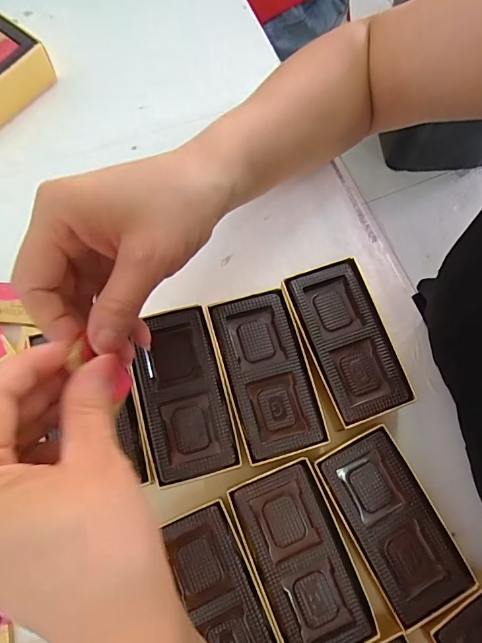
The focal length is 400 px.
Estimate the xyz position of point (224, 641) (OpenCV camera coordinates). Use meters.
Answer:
(-0.009, 0.191, 0.210)

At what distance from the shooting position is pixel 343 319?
0.28m

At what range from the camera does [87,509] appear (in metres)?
0.13

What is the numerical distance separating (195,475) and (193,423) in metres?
0.04

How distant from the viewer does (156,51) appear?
1.929ft

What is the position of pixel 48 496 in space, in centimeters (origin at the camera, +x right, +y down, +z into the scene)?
(-6.4, 6.0, 13.0)

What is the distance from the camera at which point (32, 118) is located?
0.37 meters

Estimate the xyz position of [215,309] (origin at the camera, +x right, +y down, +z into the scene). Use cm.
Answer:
(-1.6, -0.5, 28.3)

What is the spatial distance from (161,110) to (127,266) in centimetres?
56.8

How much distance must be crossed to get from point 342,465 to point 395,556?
6.6cm

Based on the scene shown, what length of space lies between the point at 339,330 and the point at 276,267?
0.08m

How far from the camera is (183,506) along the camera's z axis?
234mm

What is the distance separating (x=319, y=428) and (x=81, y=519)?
16.2cm

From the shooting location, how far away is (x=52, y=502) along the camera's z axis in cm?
12.9

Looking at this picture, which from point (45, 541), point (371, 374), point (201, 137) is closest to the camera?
point (45, 541)

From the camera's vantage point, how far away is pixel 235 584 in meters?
0.22

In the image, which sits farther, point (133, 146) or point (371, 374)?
point (133, 146)

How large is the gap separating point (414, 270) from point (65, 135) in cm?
100.9

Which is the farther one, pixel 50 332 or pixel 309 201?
pixel 309 201

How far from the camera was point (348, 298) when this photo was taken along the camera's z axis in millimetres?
291

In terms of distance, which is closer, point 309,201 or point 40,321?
point 40,321

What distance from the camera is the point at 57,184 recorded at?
0.611ft

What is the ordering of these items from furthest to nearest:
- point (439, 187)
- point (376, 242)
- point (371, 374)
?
1. point (439, 187)
2. point (376, 242)
3. point (371, 374)
